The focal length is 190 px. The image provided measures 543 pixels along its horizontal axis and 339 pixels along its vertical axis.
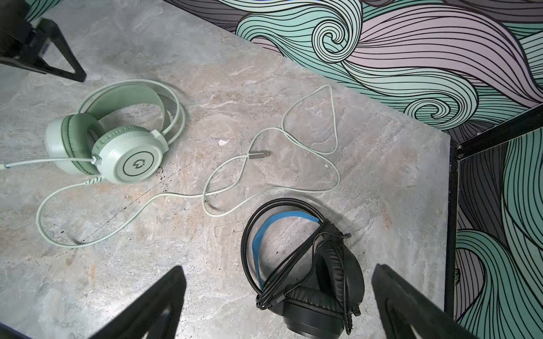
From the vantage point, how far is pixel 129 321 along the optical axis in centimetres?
6.2

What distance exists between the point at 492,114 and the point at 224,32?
2.436 feet

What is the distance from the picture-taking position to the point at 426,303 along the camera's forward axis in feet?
0.203

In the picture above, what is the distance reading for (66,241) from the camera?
0.331m

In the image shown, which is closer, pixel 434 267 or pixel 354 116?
pixel 434 267

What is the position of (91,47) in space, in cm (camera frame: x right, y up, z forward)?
(-46.5, 27.5, 47.2)

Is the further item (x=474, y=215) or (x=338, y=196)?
(x=474, y=215)

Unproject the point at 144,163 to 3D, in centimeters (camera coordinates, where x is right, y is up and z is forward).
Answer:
(-24.8, 0.6, 35.1)

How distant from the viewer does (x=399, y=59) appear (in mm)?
468

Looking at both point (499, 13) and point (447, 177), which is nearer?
point (499, 13)

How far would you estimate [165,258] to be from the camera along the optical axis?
1.131 ft

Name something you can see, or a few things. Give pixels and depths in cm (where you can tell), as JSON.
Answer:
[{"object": "white cable", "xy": [181, 194]}, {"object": "black headset", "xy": [341, 270], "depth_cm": 28.9}, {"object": "stone-patterned table", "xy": [206, 249], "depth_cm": 36.0}]

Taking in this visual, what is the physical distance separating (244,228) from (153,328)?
31.3 centimetres

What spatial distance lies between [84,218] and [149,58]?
0.376 m

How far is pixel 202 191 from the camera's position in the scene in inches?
15.54

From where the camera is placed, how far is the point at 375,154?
0.491 metres

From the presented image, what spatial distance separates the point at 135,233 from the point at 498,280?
71.9 cm

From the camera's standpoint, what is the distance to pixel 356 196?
0.444 m
